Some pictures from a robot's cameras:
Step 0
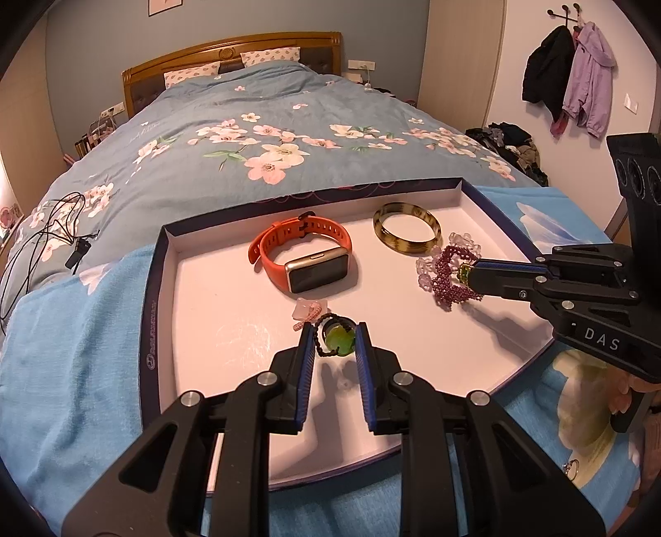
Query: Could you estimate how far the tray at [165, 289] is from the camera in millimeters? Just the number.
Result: 152
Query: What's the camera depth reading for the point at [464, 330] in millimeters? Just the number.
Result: 155
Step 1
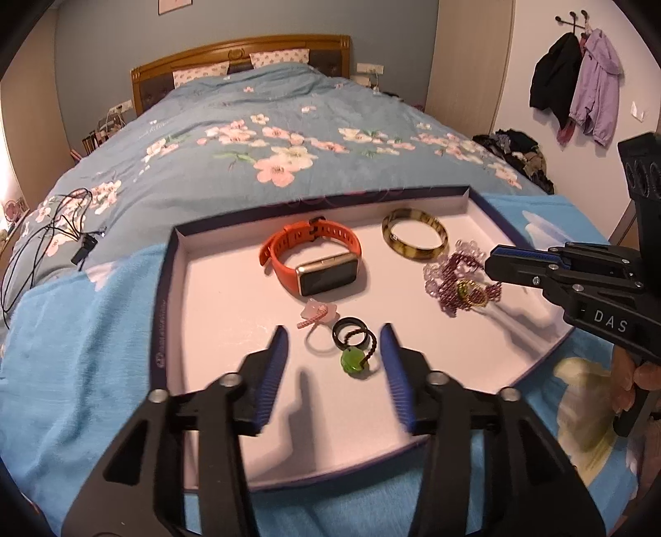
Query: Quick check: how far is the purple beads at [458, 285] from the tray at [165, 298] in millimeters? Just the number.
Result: 207
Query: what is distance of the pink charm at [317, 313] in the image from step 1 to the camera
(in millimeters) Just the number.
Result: 159
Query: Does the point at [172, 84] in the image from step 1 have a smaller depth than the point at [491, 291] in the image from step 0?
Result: Nope.
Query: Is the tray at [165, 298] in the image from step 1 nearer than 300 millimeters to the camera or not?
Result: Yep.
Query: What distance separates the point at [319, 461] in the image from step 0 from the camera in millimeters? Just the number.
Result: 100
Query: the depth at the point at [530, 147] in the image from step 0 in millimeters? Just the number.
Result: 1098
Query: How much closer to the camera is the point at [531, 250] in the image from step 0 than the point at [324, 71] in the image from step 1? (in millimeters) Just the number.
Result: 1388
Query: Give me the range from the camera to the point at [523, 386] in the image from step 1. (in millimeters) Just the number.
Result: 127
